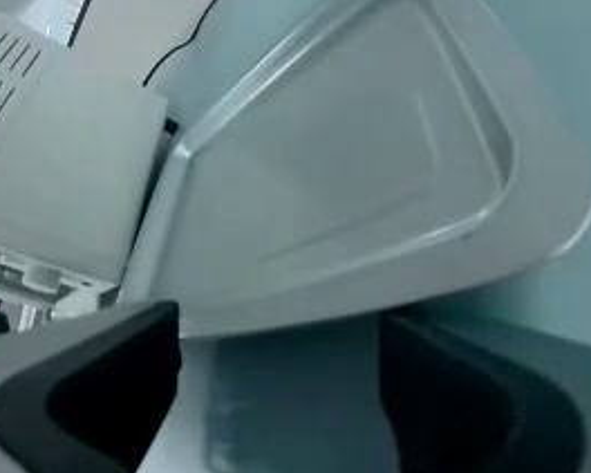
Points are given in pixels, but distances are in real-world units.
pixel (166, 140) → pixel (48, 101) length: 15.8 cm
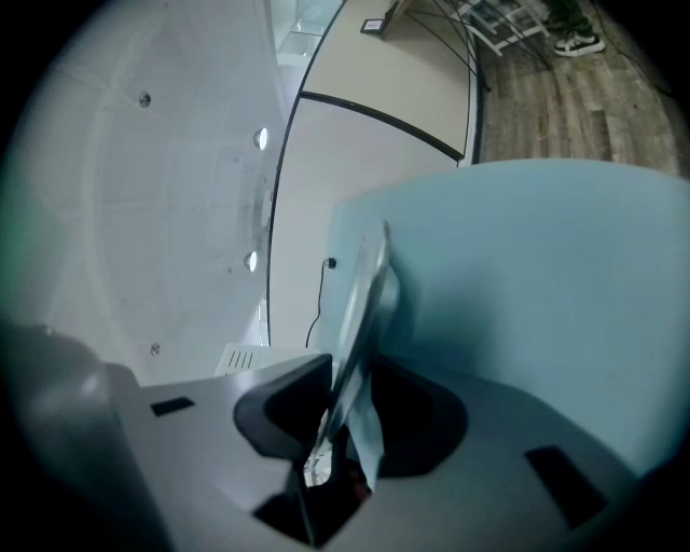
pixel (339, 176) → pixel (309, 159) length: 14.0 cm
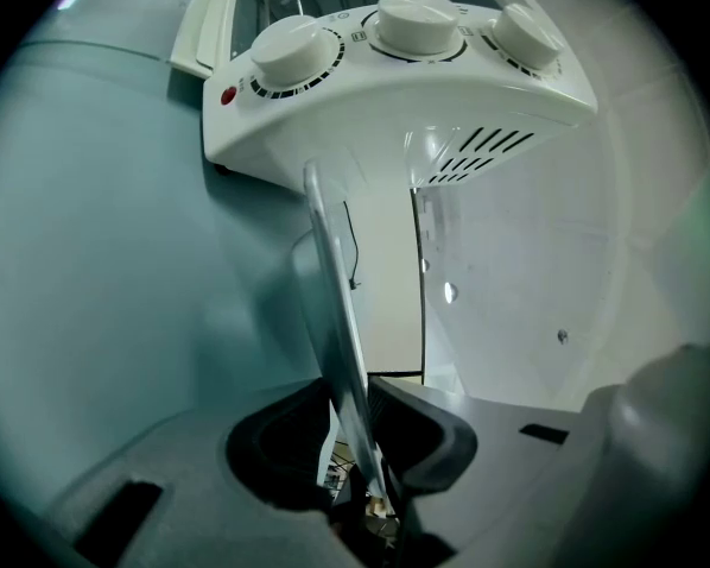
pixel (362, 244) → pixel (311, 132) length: 63.6 cm
